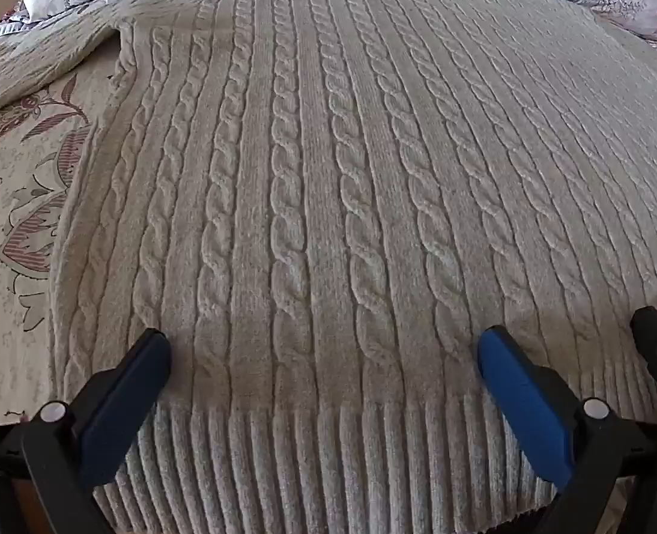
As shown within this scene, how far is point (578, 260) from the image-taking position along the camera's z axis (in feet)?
0.41

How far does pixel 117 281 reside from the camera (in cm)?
12.1

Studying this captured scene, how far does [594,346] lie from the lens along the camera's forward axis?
10.9 centimetres

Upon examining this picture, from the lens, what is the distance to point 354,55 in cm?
18.8

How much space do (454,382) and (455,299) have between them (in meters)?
0.03

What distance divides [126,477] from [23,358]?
7.0cm

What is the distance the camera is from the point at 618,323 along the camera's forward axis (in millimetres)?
112

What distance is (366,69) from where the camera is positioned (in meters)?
0.18

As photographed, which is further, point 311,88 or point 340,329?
point 311,88

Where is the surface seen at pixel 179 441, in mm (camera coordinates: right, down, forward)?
(-44, 54, 96)

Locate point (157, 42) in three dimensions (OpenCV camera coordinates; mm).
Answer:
(-109, -139, 183)

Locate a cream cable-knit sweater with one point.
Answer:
[328, 176]

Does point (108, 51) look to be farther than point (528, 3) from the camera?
No

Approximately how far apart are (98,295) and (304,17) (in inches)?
8.77

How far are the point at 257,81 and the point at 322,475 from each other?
18.0 centimetres

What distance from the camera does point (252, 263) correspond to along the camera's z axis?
12.6 centimetres

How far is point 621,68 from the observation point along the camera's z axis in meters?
0.22

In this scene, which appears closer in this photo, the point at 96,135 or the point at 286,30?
the point at 96,135
